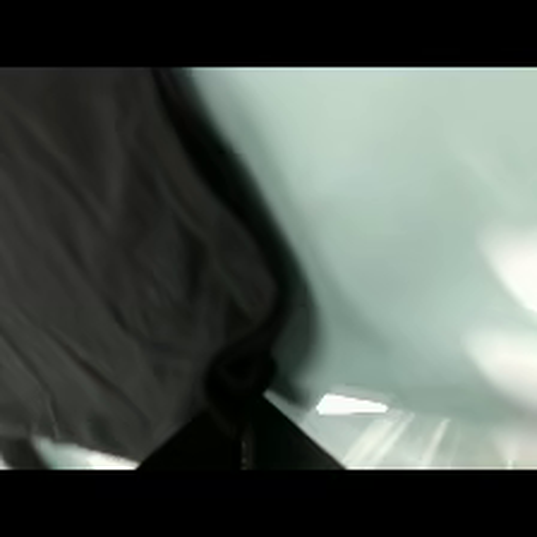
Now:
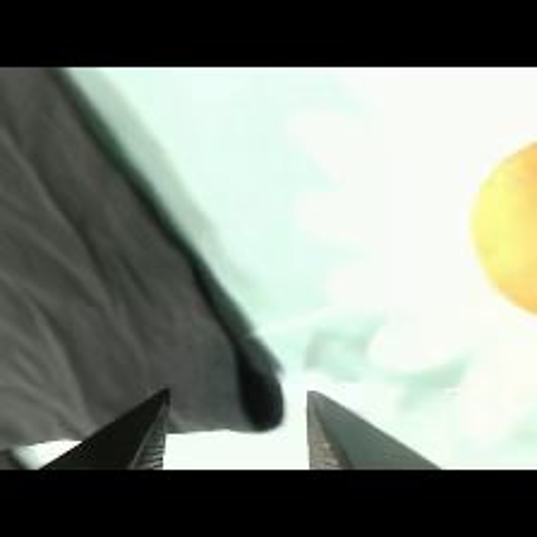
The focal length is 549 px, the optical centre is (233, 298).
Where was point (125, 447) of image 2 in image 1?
on the gripper
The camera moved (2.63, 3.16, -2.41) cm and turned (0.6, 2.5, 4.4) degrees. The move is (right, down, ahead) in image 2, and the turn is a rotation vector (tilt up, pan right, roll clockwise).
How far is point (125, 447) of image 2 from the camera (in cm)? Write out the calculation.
Match in image 1: it moves with the camera, so can't triangulate
Depth ≈ 14.2 cm
